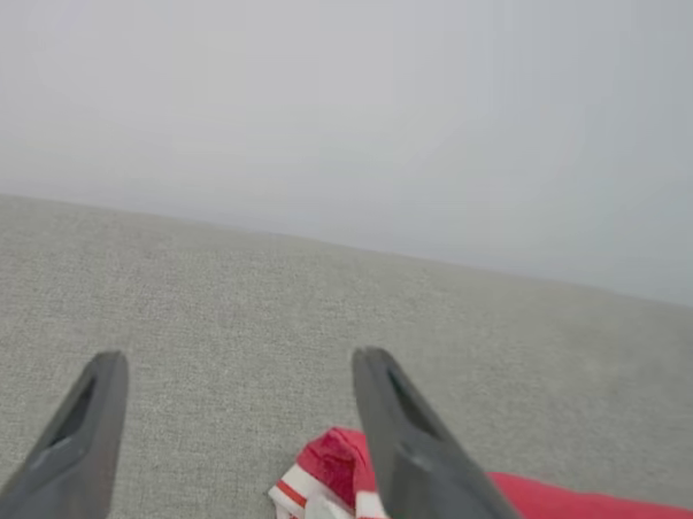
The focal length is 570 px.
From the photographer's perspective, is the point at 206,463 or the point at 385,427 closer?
the point at 385,427

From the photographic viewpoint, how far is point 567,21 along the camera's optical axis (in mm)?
567

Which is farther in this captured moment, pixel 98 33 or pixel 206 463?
pixel 98 33

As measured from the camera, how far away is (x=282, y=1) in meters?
0.506

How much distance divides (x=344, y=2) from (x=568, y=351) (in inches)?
13.65

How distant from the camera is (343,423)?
287mm

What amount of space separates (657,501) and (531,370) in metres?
0.095

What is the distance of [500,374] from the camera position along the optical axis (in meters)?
0.357

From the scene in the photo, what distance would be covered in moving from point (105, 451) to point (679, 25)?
665 mm

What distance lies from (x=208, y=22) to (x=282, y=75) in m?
0.083

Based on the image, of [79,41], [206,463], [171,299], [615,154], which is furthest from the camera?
[615,154]

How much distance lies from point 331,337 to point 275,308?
4.1 cm

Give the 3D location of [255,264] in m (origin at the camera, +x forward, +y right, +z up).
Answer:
(0.403, -0.065, -0.003)

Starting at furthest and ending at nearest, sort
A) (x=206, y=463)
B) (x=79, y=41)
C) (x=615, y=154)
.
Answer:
(x=615, y=154) → (x=79, y=41) → (x=206, y=463)

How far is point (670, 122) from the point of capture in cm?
64.9

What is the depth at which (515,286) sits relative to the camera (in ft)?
1.556

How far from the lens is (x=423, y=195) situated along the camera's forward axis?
0.641m

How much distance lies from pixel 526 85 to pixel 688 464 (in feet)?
1.266

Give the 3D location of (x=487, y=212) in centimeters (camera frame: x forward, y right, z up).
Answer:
(67.0, 15.4, 5.2)

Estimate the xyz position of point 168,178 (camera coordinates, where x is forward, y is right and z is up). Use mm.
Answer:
(572, -185, 86)

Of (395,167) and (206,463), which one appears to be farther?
(395,167)

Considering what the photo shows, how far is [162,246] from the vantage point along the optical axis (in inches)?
15.79

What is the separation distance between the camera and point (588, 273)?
74.3 centimetres
